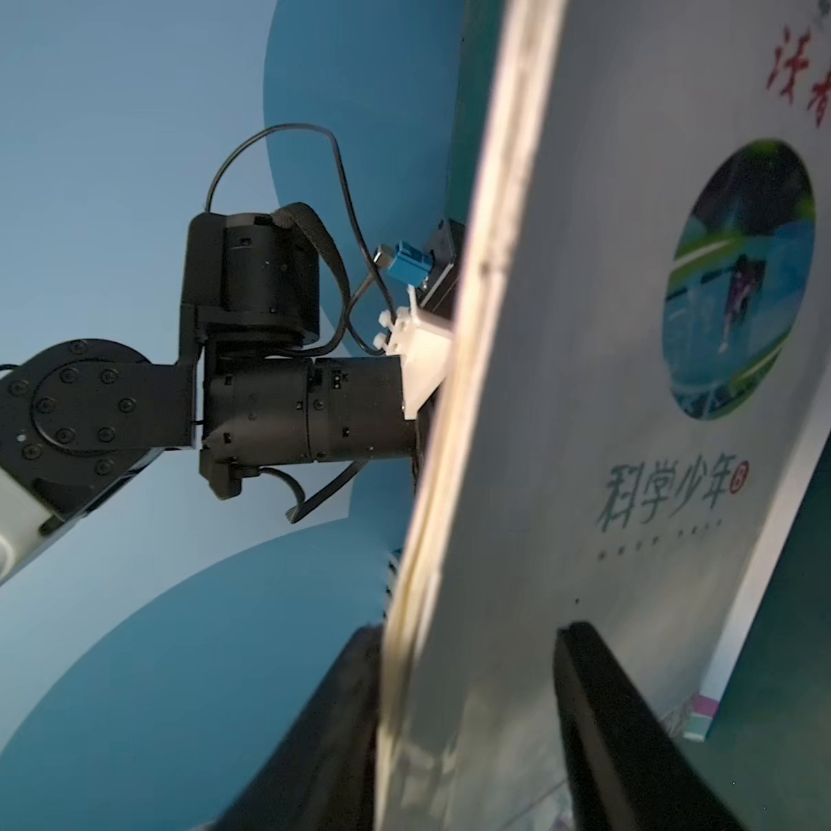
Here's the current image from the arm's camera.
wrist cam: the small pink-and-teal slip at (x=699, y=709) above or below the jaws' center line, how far down 12.3 cm
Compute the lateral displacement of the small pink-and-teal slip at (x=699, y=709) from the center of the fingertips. right 10.5 cm
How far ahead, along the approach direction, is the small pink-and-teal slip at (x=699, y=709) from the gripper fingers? approx. 6.8 cm
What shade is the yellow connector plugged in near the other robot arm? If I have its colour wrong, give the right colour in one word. Blue
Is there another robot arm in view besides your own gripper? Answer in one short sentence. Yes, a black jointed robot arm is visible on the left.
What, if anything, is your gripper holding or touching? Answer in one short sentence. My gripper has a magazine or thin book between its fingers.
